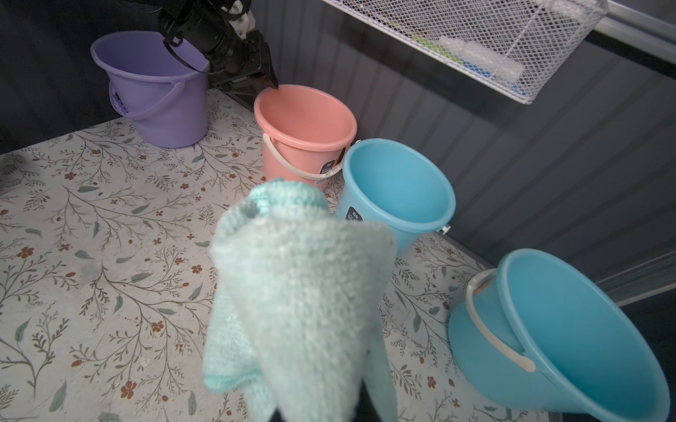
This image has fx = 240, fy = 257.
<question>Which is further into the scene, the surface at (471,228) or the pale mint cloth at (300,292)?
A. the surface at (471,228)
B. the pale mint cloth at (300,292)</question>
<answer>A.</answer>
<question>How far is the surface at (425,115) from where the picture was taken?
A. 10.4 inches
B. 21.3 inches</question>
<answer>B.</answer>
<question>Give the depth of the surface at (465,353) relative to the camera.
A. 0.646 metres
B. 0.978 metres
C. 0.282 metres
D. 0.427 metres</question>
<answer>D.</answer>
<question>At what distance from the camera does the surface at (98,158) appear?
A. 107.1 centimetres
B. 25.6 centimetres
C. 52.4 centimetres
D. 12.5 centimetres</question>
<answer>C.</answer>
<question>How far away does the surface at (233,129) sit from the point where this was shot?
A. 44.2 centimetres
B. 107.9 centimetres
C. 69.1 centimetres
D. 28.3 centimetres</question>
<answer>C.</answer>
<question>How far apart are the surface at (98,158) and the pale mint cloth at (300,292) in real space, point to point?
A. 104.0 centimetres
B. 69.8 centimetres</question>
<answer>B.</answer>
